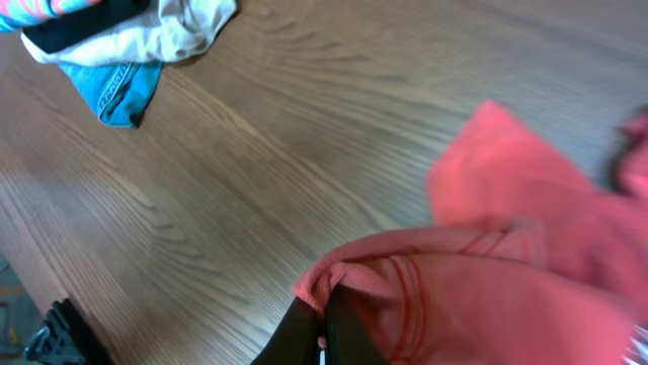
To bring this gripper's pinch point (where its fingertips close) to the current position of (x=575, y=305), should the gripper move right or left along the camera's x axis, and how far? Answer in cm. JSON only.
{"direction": "right", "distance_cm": 15.5}

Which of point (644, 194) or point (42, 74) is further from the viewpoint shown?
point (42, 74)

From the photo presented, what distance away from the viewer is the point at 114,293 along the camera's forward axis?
43.9cm

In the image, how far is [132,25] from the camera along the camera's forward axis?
0.372 meters

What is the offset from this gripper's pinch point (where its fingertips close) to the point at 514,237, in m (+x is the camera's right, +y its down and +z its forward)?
(0.138, 0.005, 0.137)

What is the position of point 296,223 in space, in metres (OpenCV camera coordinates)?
(-0.026, 0.044, 0.344)

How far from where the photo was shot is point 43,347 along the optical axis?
447 mm

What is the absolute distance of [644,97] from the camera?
24.3cm

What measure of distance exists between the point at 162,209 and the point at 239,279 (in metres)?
0.144

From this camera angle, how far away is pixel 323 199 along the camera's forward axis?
33.5cm

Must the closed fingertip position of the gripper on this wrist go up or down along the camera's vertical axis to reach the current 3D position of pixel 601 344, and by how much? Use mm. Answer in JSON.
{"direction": "down", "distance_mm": 61}

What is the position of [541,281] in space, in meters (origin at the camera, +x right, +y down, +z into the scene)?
(0.139, 0.063, 0.206)

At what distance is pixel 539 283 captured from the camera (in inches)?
8.10

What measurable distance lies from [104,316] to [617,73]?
61.7 centimetres

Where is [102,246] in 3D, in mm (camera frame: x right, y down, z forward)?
(-305, 92, 456)

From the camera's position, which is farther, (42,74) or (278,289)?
(42,74)

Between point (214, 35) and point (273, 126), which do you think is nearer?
point (273, 126)

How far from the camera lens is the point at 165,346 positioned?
15.65 inches

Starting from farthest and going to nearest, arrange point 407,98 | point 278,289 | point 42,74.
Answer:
point 42,74, point 278,289, point 407,98

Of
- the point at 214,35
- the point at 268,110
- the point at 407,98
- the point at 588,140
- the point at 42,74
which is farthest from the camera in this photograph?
the point at 42,74

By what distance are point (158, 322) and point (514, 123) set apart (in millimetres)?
448

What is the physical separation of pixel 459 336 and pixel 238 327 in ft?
0.794

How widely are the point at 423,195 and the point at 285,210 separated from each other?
14.3 centimetres

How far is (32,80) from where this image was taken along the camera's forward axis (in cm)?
56.0

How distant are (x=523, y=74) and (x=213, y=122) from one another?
32.7cm

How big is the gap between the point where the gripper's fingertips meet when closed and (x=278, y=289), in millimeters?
266

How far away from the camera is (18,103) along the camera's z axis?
570 mm
